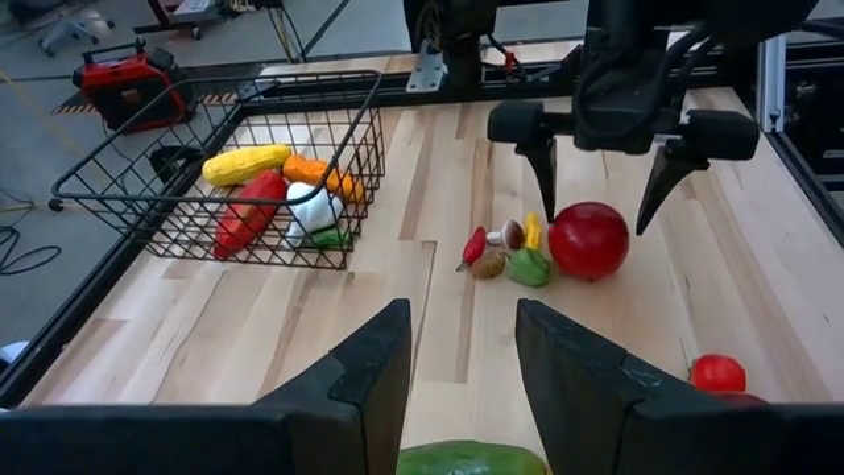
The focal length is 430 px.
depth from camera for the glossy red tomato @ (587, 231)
36.1 cm
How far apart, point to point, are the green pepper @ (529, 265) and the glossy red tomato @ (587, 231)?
5.8 cm
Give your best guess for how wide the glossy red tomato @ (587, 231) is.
6.6 cm
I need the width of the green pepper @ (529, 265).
3.6 cm
